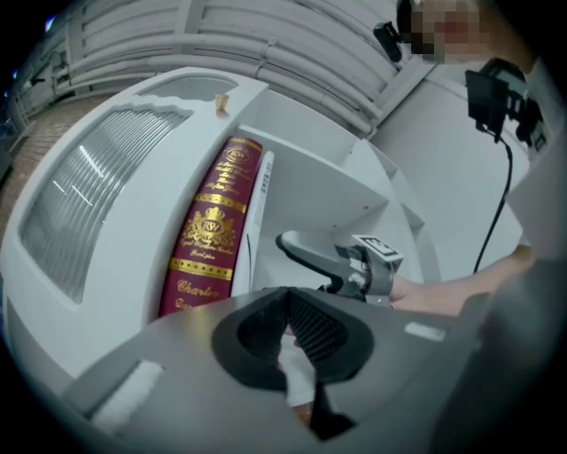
> What is the Euclidean distance between point column 237, row 159 and the red book @ column 213, row 230?
around 0.088 m
> Please report the distance between the lens and point column 237, row 159.
around 0.139 m
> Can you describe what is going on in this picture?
A wide-angle camera looks past a dark gripper into a white cabinet with a ribbed clear panel in its door. A dark red book with gold lettering stands upright inside next to a thin white item. On the right, a person's arm reaches in with another gripper-like tool that has a black and white marker on it.
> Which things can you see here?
A white cabinet, a dark red book with gold decoration, a thin white item, black gripper fingers, a second gripper-like tool with a marker, a black cable and a person's arm.
> What depth does the camera see the red book @ column 213, row 230 at?
around 0.098 m
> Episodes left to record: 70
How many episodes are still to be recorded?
70 episodes
